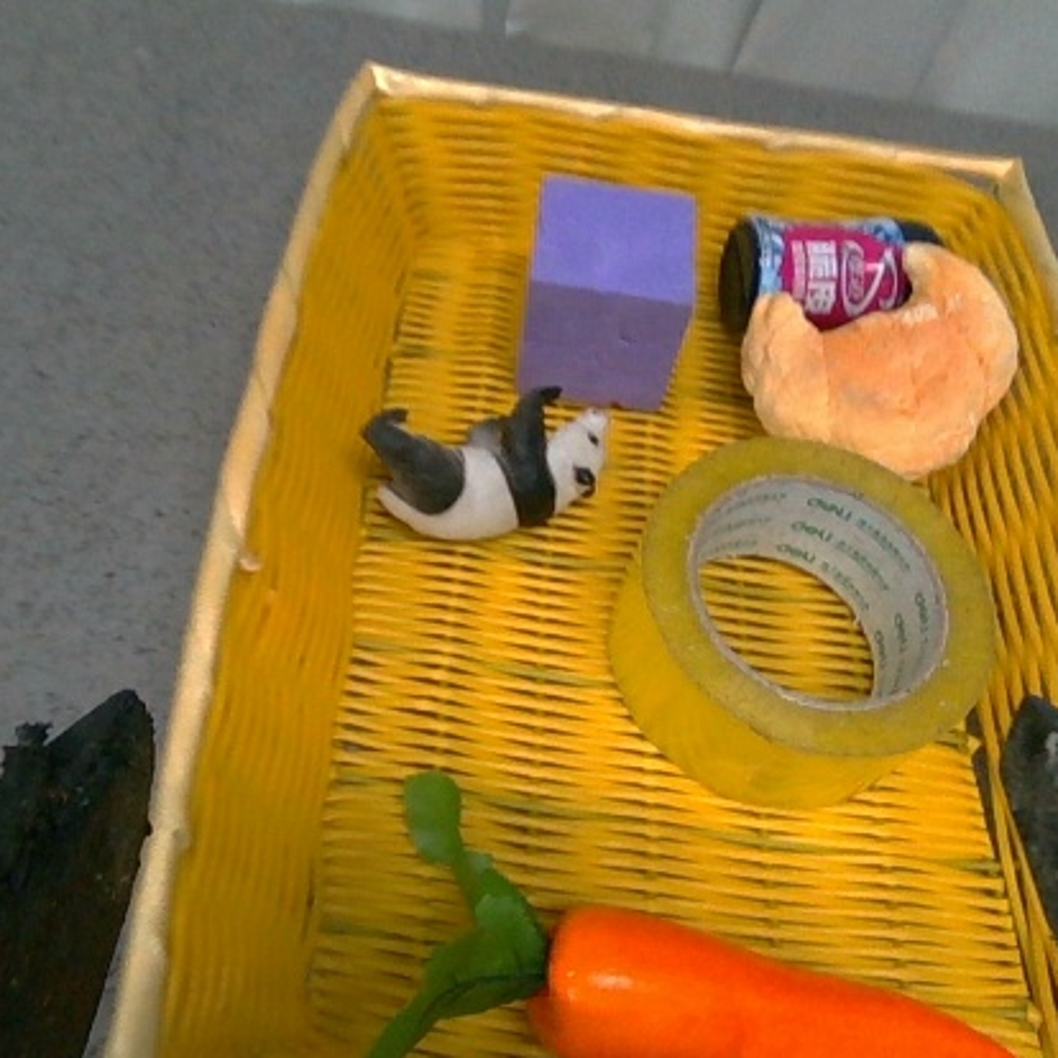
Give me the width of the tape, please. ~4.6 in
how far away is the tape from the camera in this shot ~13.2 in
